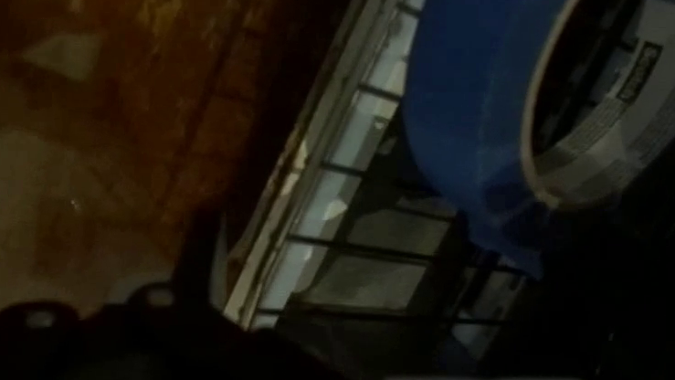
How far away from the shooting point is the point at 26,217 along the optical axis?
19.3cm

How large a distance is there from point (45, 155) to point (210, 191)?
5.9cm

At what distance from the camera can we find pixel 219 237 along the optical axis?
0.465ft

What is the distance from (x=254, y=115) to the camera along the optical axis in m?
0.23

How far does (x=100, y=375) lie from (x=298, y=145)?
0.10 meters

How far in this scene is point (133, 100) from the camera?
0.20 metres

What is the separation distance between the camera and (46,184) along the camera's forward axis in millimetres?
192

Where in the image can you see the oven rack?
(363, 249)

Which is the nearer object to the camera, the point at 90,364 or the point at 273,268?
the point at 90,364

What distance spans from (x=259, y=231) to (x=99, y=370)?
0.10m

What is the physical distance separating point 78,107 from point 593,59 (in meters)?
0.18

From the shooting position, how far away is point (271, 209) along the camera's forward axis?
0.20m

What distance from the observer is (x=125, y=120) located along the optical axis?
0.649 feet

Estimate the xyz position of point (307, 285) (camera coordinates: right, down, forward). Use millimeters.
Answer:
(-10, 32, 226)

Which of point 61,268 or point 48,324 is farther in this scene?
point 61,268

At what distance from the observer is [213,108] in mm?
214

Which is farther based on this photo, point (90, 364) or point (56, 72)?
point (56, 72)

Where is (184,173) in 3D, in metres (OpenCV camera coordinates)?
(-0.051, -0.006, 0.219)
